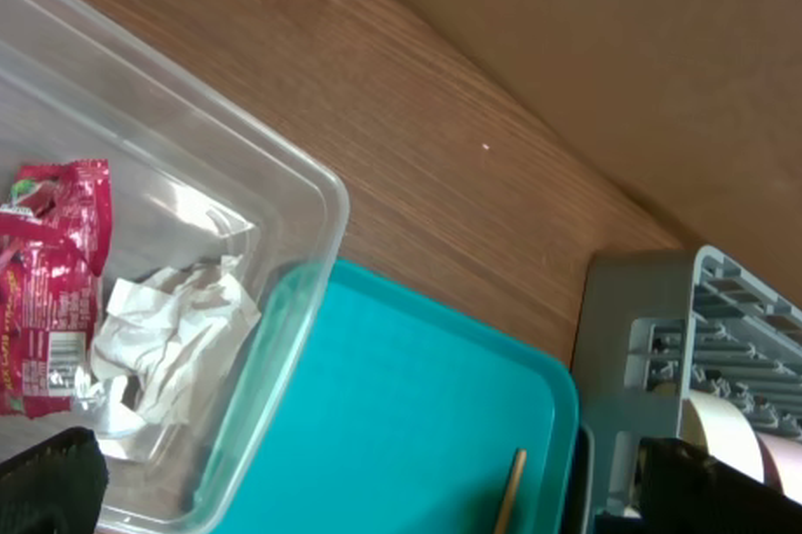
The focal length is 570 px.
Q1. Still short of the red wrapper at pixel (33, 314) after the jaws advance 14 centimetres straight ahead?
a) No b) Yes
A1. b)

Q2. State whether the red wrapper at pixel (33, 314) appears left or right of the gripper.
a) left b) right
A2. a)

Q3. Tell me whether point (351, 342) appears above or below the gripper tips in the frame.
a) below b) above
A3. b)

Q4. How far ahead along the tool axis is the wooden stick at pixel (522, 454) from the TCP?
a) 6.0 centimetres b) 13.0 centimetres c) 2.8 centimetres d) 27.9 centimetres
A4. d)

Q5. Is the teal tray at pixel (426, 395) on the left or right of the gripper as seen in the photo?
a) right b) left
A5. a)

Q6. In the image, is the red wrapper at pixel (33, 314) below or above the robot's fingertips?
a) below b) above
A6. b)

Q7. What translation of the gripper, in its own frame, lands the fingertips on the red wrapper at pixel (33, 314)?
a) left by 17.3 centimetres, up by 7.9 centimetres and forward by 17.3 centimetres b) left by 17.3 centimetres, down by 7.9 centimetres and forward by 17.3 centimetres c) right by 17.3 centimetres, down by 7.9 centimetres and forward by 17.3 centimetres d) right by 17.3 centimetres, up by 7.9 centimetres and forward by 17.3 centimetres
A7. b)

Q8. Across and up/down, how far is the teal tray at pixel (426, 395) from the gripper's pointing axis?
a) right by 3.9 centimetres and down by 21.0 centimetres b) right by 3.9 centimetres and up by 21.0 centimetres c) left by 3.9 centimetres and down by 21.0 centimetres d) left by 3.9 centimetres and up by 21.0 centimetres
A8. a)

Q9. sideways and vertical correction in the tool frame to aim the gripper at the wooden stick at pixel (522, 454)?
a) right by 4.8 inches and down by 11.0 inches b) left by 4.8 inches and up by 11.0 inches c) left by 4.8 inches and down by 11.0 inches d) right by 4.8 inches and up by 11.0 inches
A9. a)

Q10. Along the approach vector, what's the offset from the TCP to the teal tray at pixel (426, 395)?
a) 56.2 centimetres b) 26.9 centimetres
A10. b)

